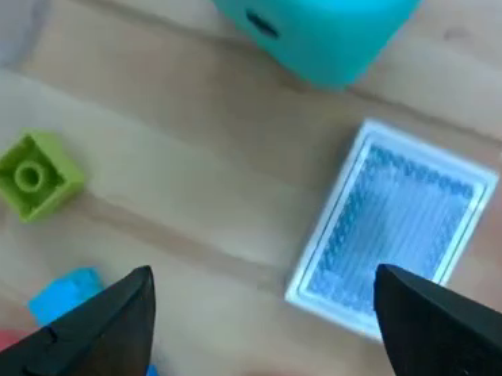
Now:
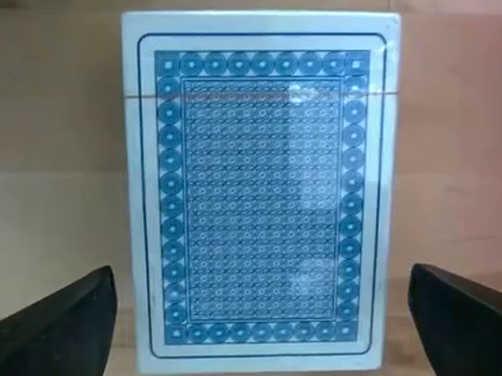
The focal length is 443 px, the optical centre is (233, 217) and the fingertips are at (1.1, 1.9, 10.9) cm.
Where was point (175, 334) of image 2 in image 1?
[312, 286]
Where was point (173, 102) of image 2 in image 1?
[370, 171]
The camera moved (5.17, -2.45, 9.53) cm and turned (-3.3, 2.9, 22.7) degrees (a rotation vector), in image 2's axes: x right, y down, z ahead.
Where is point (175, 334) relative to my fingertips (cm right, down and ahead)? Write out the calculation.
Same point in image 1: (312, 286)
Lens distortion: small
Without the rotation = (312, 286) rotated by (3.3, -2.9, -22.7) degrees = (304, 229)
Disparity in x = 304 - 175 = 129 px
Pixels from centre = 304 - 233 = 71 px
Depth = (focal length × move right - pixels from centre × move ahead) / disparity = (443 × 5.17 - 71 × 9.53) / 129 = (2290.31 - 676.63) / 129 = 1613.68 / 129 = 12.5 cm
Right of the camera = (x - centre x) × depth / focal length = (175 - 233) × 12.5 / 443 = -1.6 cm
Down from the camera = (y - centre y) × depth / focal length = (334 - 217) × 12.5 / 443 = 3.3 cm
Offset = (right, down, depth) - fingertips = (-1.6, 3.3, 12.5) - (1.1, 1.9, 10.9) = (-2.7, 1.4, 1.6) cm
Is that point where the fingertips would close? no
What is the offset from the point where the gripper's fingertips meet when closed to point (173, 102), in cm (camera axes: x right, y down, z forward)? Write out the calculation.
Same point in image 1: (370, 171)
Lens distortion: small
Without the rotation = (370, 171) rotated by (3.3, -2.9, -22.7) degrees = (315, 101)
Disparity in x = 315 - 173 = 142 px
Pixels from centre = 315 - 233 = 82 px
Depth = (focal length × move right - pixels from centre × move ahead) / disparity = (443 × 5.17 - 82 × 9.53) / 142 = (2290.31 - 781.46) / 142 = 1508.85 / 142 = 10.6 cm
Right of the camera = (x - centre x) × depth / focal length = (173 - 233) × 10.6 / 443 = -1.4 cm
Down from the camera = (y - centre y) × depth / focal length = (102 - 217) × 10.6 / 443 = -2.8 cm
Offset = (right, down, depth) - fingertips = (-1.4, -2.8, 10.6) - (1.1, 1.9, 10.9) = (-2.5, -4.7, -0.3) cm
Is that point where the fingertips would close? no
